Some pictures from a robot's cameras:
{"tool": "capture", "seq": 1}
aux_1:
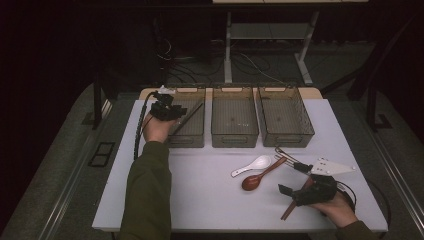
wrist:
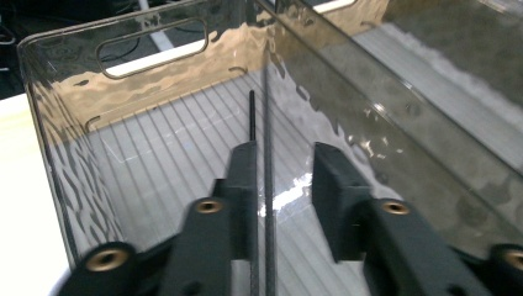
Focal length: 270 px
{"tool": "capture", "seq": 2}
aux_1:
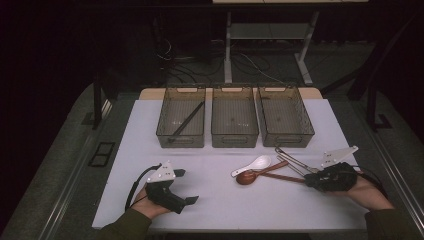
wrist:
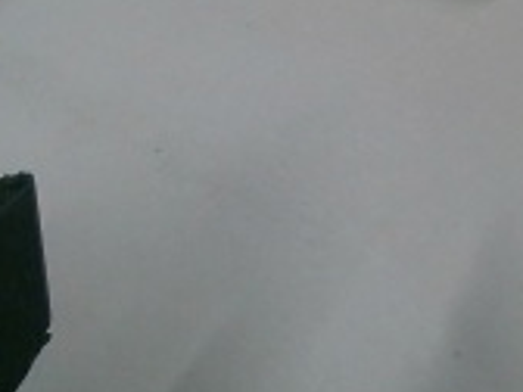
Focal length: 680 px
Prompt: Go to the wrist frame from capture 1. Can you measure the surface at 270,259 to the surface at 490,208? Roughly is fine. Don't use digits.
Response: Five inches.

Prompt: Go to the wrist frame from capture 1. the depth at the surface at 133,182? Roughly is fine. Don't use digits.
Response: Eight inches.

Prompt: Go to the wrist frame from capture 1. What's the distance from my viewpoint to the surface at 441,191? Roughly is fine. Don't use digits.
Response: Five inches.

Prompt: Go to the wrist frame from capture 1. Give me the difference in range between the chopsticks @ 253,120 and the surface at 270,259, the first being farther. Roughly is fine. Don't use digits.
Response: Two inches.

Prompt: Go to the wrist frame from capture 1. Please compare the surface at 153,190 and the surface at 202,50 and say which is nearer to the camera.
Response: The surface at 153,190.

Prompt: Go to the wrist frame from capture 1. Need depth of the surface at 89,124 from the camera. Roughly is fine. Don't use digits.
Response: Eight inches.

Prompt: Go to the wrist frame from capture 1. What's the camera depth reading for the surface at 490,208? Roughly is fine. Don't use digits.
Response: Four inches.

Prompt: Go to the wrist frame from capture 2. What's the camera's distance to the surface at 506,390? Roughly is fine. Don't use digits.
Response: Five inches.

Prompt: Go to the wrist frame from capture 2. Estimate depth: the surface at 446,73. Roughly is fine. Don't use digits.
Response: Seven inches.

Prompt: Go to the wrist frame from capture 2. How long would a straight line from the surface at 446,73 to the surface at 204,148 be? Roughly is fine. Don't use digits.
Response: Three inches.

